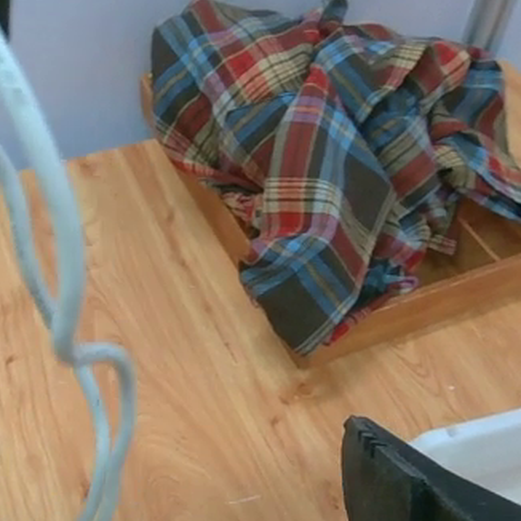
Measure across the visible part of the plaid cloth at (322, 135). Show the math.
Actual size ≈ 23.0 cm
Edge pixels: (222, 194), (472, 48)
Size in the image = √((472 − 222)² + (194 − 48)²) = 290 px
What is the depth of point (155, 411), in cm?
50.8
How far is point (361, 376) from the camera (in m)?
0.53
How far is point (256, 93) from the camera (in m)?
0.49
